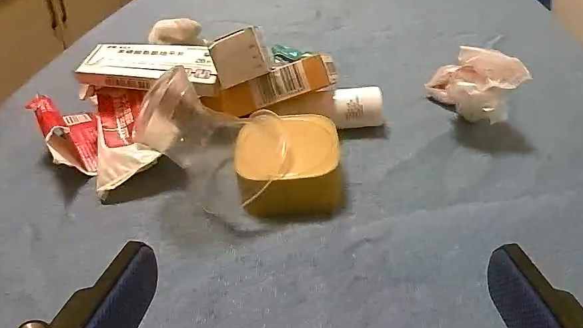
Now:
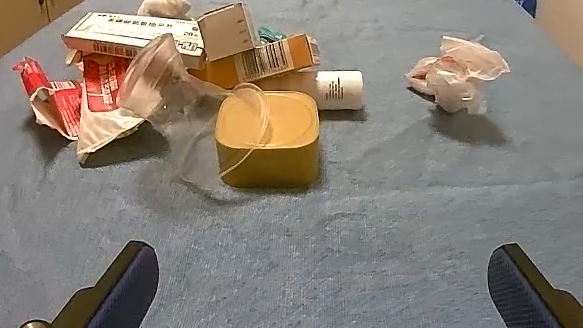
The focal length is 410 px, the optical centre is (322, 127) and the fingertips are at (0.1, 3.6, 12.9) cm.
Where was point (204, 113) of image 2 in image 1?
[222, 142]
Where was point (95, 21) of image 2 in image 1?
[105, 53]
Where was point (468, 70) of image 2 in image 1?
[488, 79]
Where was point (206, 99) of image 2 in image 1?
[223, 130]
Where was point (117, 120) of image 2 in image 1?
[135, 155]
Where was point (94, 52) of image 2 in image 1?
[106, 86]
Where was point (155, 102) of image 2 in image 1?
[171, 135]
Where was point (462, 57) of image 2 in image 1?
[482, 66]
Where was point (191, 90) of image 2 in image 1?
[207, 122]
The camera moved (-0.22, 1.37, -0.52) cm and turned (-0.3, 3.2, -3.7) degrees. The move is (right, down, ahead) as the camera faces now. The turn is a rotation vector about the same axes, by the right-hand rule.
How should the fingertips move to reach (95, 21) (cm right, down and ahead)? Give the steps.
In image 1: (105, 53)
Lens distortion: too large to triangulate
Estimated depth ~ 28.5 cm
Right of the camera ~ -18.3 cm
Down from the camera ~ -8.5 cm
From the fingertips = (right, down, depth) - fingertips = (-18.3, -8.5, 28.5) - (0.1, 3.6, 12.9) = (-18.4, -12.1, 15.6) cm
Is that point where the fingertips would close? no
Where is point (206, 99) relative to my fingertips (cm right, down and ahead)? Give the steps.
In image 1: (223, 130)
Lens distortion: small
Corrected for the turn = (223, 130) rotated by (0.3, -3.2, 3.7) degrees = (199, 121)
Shift in y = 121 - 99 = 22 px
Pixels from centre = 121 - 127 = -6 px
Depth = (focal length * move down - pixels from centre * move ahead) / shift = (410 * 1.37 - (-6) * (-0.52)) / 22 = (561.7 - 3.12) / 22 = 558.58 / 22 = 25.4 cm
Right of the camera ~ -7.4 cm
Down from the camera ~ -1.8 cm
From the fingertips = (right, down, depth) - fingertips = (-7.4, -1.8, 25.4) - (0.1, 3.6, 12.9) = (-7.5, -5.4, 12.5) cm
Is that point where the fingertips would close? no
